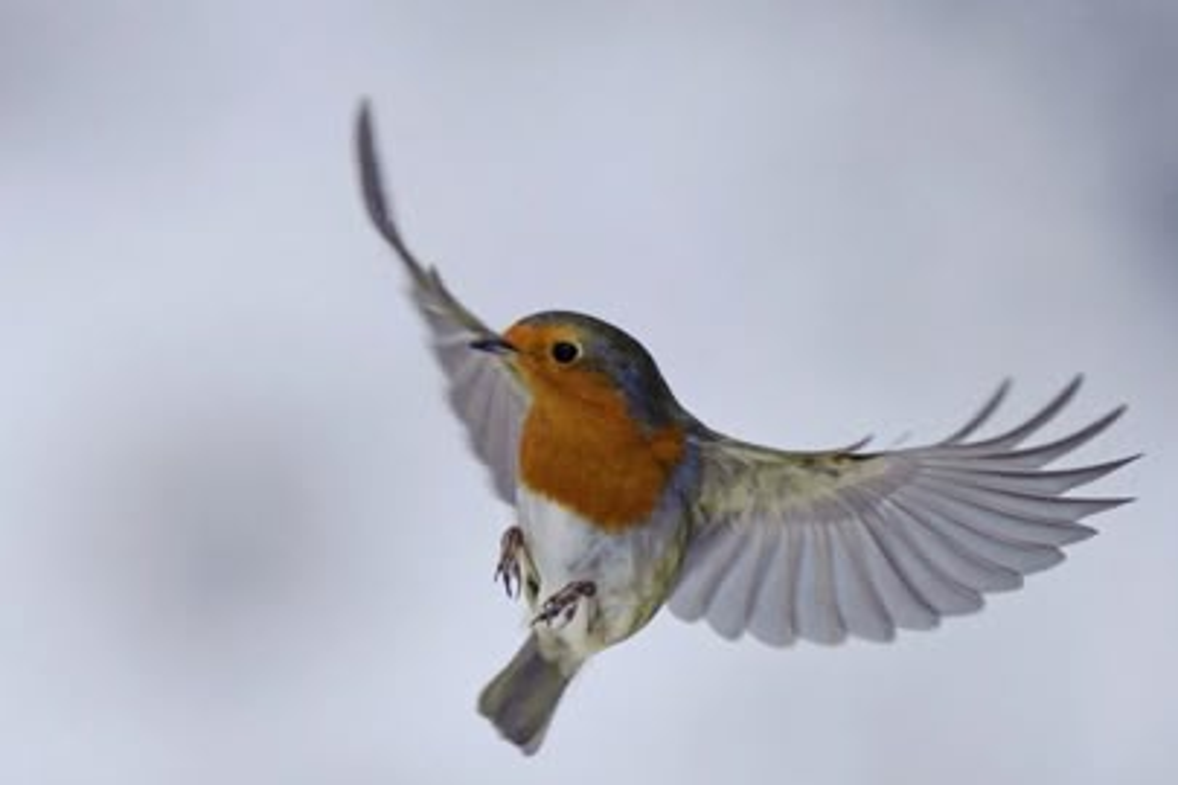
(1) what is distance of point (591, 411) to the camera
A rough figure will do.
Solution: About 21 in
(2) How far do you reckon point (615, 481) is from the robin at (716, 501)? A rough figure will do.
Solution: About 2 in
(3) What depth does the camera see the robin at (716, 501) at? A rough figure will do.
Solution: About 23 in
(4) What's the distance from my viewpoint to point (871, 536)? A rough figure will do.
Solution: About 24 in
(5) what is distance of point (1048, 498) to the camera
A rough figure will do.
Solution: About 22 in
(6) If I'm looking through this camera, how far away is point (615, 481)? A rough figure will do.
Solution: About 21 in
